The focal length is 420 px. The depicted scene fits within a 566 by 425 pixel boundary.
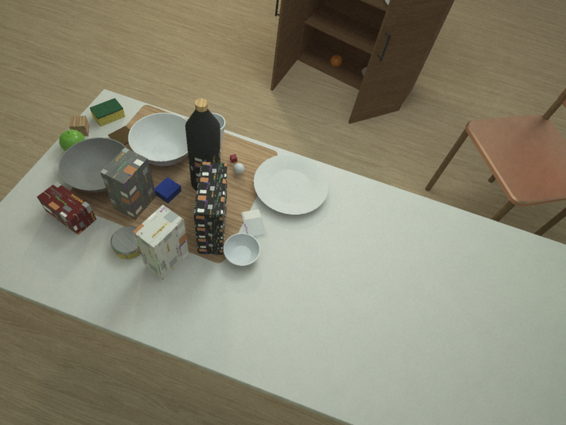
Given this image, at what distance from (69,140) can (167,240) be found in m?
0.508

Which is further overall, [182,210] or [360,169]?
[360,169]

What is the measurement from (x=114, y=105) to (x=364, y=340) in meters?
1.035

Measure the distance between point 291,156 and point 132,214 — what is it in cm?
51.2

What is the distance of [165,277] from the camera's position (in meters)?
1.069

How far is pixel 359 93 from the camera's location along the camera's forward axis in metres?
2.165

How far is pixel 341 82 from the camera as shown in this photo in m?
2.539

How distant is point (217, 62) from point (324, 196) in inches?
62.87

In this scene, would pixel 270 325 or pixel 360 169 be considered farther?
pixel 360 169

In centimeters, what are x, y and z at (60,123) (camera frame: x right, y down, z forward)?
(-112.1, -44.7, 210.1)

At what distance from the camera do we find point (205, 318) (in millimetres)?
1031

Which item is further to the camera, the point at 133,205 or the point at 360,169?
the point at 360,169

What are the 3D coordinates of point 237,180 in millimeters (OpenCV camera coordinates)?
(-139, -98, 1273)

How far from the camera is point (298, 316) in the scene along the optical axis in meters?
1.063

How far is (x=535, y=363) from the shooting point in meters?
1.070

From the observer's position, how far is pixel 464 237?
49.61 inches

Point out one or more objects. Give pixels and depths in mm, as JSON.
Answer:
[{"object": "box", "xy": [211, 207], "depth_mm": 973}, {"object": "card", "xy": [253, 222], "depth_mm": 1196}, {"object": "plate", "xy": [291, 184], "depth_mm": 1284}, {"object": "can", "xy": [124, 243], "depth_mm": 1078}]

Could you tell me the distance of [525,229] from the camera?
2082mm
